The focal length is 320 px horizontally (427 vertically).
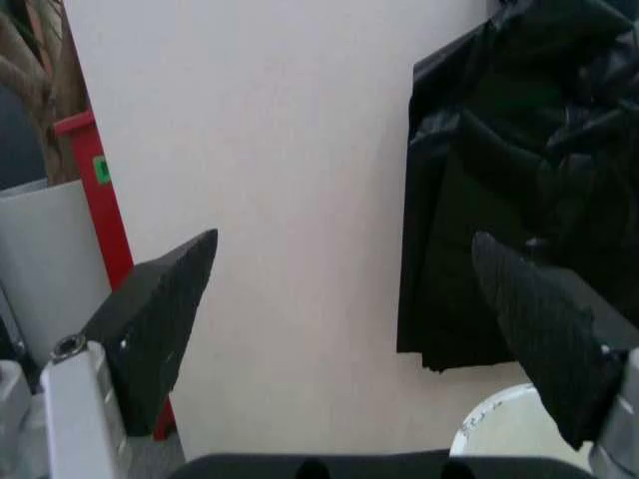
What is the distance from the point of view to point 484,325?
450 millimetres

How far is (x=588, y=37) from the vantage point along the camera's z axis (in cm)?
36.5

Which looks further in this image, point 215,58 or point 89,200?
point 89,200

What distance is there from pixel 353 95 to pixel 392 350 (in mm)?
312

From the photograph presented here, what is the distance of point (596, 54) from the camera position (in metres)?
0.370

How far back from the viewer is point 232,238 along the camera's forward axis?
511 millimetres

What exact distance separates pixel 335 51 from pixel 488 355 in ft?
1.269

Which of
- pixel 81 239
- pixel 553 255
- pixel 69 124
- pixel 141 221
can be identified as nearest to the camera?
pixel 553 255

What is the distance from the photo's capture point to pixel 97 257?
2.466 ft

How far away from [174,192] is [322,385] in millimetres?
344

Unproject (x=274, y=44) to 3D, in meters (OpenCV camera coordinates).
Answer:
(-0.062, -0.204, 0.443)

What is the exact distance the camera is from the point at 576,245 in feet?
1.368

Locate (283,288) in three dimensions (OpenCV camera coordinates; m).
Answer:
(-0.058, 0.056, 0.526)

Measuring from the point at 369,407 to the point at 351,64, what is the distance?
1.385 ft

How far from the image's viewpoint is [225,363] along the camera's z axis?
56.6 centimetres

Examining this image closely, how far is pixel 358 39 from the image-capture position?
435 mm

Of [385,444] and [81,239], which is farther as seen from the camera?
[81,239]

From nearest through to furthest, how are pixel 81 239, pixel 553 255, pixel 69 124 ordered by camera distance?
1. pixel 553 255
2. pixel 69 124
3. pixel 81 239

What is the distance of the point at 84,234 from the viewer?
0.734 meters

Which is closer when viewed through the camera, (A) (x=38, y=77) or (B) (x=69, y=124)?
(B) (x=69, y=124)

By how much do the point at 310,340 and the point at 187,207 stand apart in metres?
0.256

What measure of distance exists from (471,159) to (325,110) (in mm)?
199

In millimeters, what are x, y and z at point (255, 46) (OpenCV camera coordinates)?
(-88, -203, 445)
